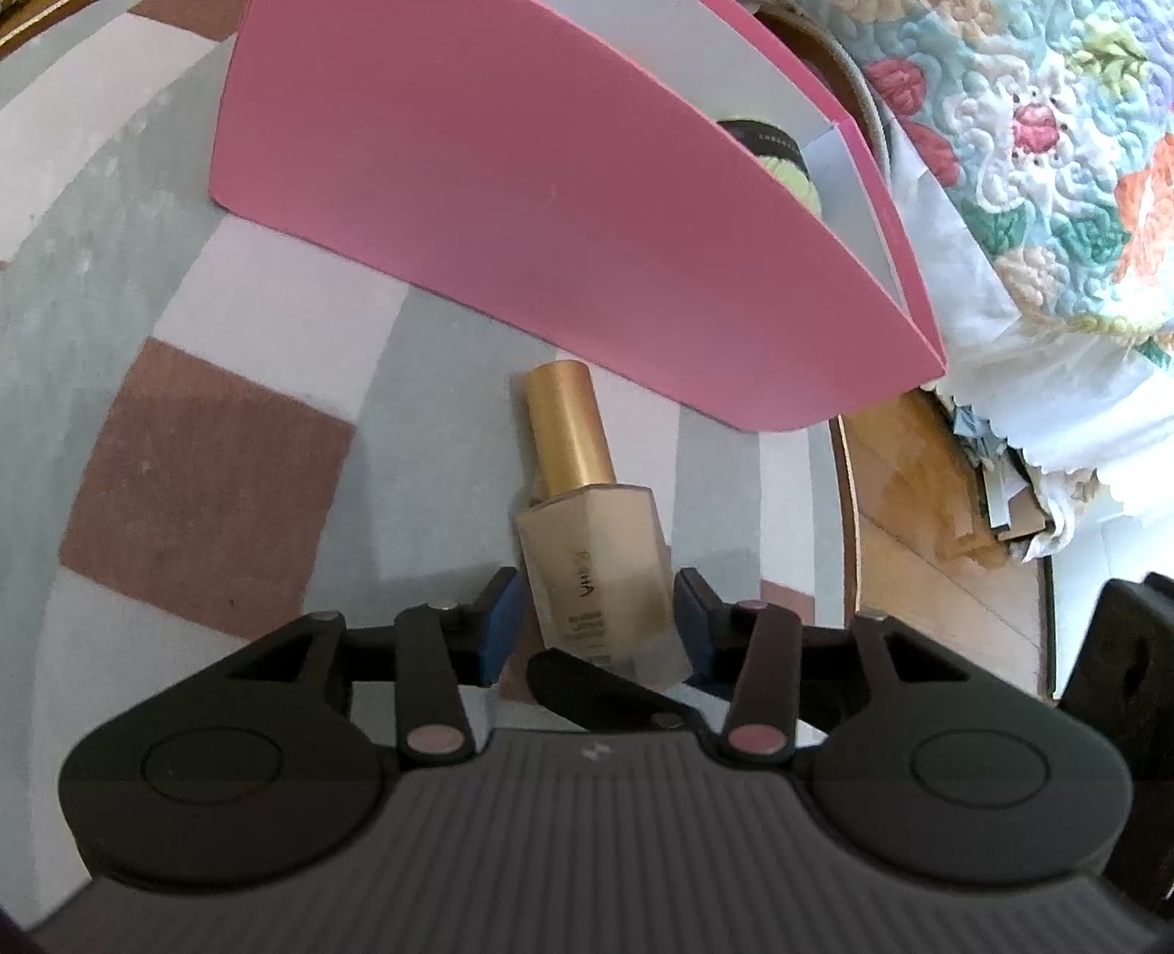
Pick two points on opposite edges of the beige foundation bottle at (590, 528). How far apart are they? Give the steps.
Physical size ≈ 4.0 cm
Opposite edges: (521, 545), (656, 513)
Apparent size = √((656 − 521)² + (545 − 513)²) = 139 px
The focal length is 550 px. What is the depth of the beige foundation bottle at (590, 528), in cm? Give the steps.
Distance = focal length × physical size / apparent size = 550 × 4.0 / 139 = 15.8 cm
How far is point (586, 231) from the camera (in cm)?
15.0
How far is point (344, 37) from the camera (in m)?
0.09
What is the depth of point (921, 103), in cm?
25.5
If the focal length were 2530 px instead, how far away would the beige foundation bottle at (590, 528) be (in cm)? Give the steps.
Distance = focal length × physical size / apparent size = 2530 × 4.0 / 139 = 72.8 cm
